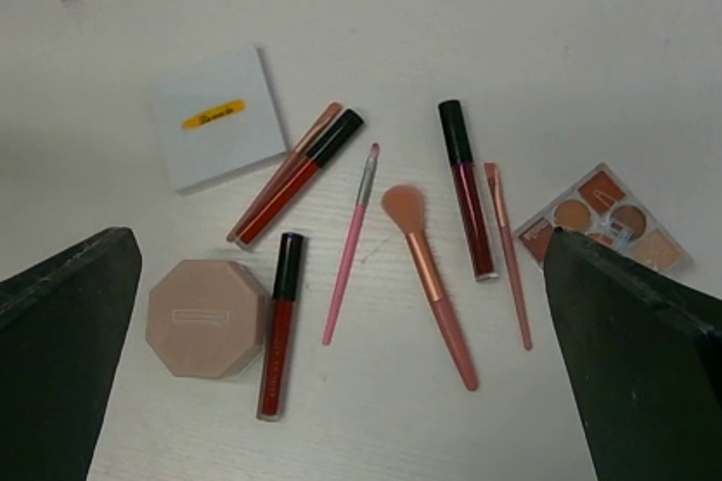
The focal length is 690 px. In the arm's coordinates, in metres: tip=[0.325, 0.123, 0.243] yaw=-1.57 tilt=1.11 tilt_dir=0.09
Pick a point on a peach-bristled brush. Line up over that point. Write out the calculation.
Peach-bristled brush: pixel (402, 201)
Spot straight below the gripper: (417, 291)
Error right in the image ≈ -0.007 m
Error up in the image ≈ 0.050 m
Image right, in the arm's axes = (cos(yaw), sin(yaw)) = (cos(-1.57), sin(-1.57)) = (0.001, -1.000)
Image up, in the arm's axes = (-sin(yaw), cos(yaw)) = (1.000, 0.001)
Move = error right × image right + error up × image up = -0.007 × (0.001, -1.000) + 0.050 × (1.000, 0.001) = (0.050, 0.007) m
Target = tip + move = (0.325, 0.123) + (0.050, 0.007) = (0.375, 0.130) m
Distance to move = √(0.050² + 0.007²) = 0.050 m
Lined up before the move (within 0.02 m)? 0.050 ≥ 0.02, so no
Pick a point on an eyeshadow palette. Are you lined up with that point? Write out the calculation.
Eyeshadow palette: pixel (603, 210)
Spot straight below the gripper: (417, 291)
Error right in the image ≈ 0.101 m
Error up in the image ≈ 0.042 m
Image right, in the arm's axes = (cos(yaw), sin(yaw)) = (cos(-1.57), sin(-1.57)) = (0.001, -1.000)
Image up, in the arm's axes = (-sin(yaw), cos(yaw)) = (1.000, 0.001)
Move = error right × image right + error up × image up = 0.101 × (0.001, -1.000) + 0.042 × (1.000, 0.001) = (0.042, -0.101) m
Target = tip + move = (0.325, 0.123) + (0.042, -0.101) = (0.367, 0.022) m
Distance to move = √(0.042² + (-0.101)²) = 0.109 m
Lined up (within 0.02 m)? 0.109 ≥ 0.02, so no
